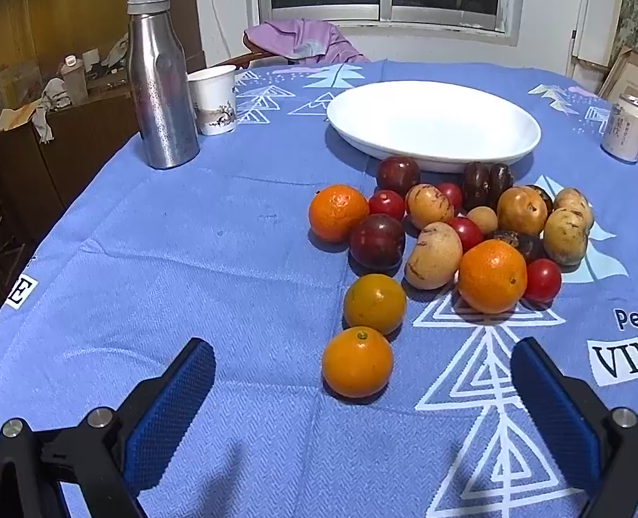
Pick the nearer of the point at (145, 335) and the point at (290, 156).
(a) the point at (290, 156)
(b) the point at (145, 335)
(b)
Is the point at (356, 509) in front of the point at (96, 56), as seen from the camera?
(a) Yes
(b) No
(a)
Okay, the point at (401, 456) versus the point at (159, 55): which one's closer to the camera?
(a) the point at (401, 456)
(b) the point at (159, 55)
(a)
How far is the point at (497, 376) from me, looking through this camera?
(a) 8.7 cm
(b) 4.1 cm
(c) 18.7 cm
(d) 1.9 cm
(c)
